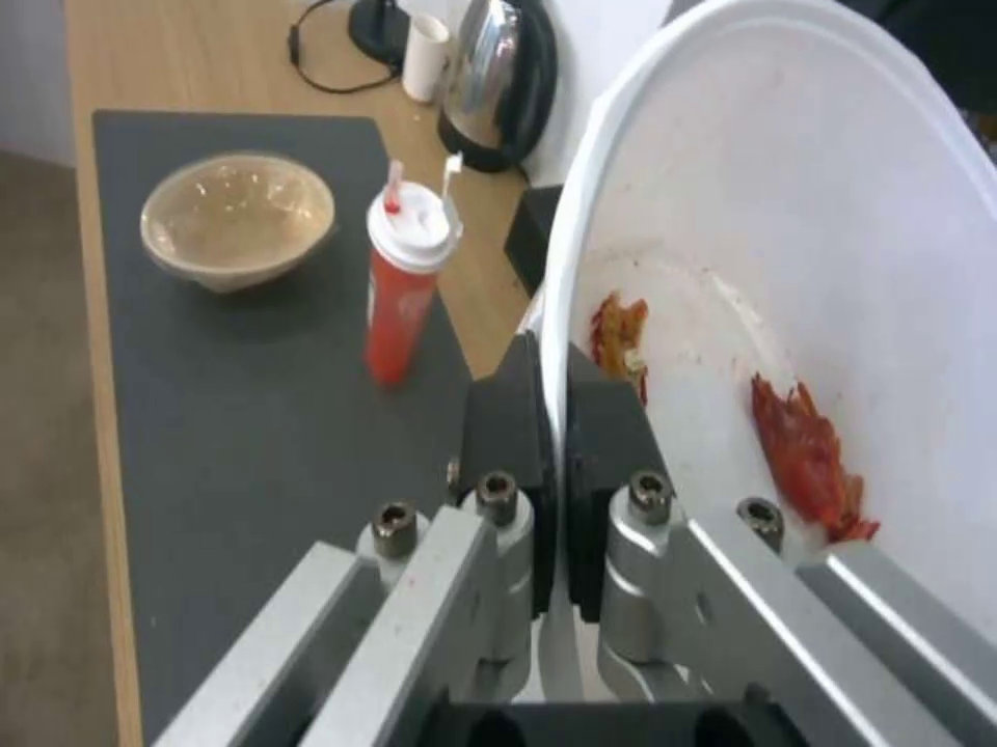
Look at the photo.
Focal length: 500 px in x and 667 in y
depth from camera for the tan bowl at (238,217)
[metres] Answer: 0.65 m
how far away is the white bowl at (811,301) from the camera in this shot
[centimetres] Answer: 22 cm
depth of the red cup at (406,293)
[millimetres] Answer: 535 mm
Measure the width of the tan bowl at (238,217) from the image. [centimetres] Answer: 16 cm
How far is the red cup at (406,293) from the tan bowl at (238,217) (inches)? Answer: 11 in
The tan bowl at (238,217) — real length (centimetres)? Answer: 22 cm
